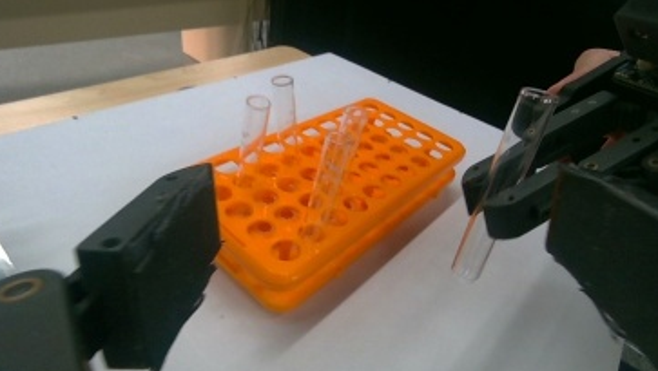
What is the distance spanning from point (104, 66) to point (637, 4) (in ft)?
7.712

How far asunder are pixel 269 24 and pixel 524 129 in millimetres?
1529

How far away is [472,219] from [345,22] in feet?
4.600

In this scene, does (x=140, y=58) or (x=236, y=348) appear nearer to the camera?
(x=236, y=348)

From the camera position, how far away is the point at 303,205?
0.919 ft

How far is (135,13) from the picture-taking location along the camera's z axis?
1.544 metres

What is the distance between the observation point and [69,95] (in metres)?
0.476

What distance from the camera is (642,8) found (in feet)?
0.542

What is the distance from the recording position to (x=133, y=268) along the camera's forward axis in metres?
0.069

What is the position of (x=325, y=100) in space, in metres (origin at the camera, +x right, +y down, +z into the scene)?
(-0.004, -0.112, 0.513)

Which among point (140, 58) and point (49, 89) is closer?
point (49, 89)

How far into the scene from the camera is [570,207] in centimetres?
8.4

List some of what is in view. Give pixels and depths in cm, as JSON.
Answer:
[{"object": "table", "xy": [426, 308], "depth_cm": 27.6}]

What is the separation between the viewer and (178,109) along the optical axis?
444mm

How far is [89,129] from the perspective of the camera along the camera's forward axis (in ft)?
1.278

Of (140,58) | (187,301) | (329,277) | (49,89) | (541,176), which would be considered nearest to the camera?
(187,301)

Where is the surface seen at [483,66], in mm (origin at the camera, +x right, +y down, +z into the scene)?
(444, -345, 1106)

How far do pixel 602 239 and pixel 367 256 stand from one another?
238 millimetres
